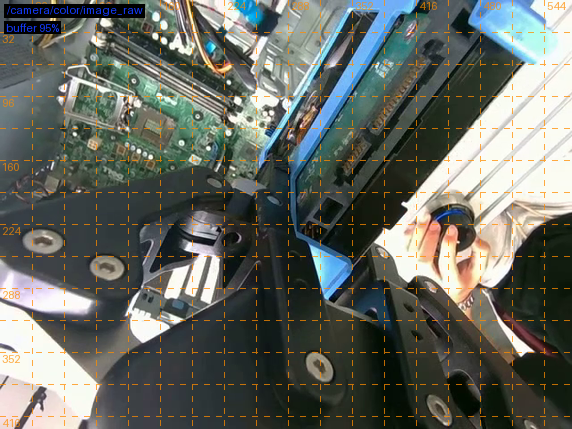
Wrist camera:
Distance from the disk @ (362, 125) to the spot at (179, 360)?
3.4 in

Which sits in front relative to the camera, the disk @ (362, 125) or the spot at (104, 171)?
the disk @ (362, 125)

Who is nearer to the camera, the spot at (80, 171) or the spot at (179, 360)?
the spot at (179, 360)

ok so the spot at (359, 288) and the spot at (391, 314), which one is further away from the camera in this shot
the spot at (359, 288)

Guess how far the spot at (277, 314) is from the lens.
2.8 in

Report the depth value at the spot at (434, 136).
4.2 in

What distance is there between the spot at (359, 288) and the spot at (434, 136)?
2.1 in

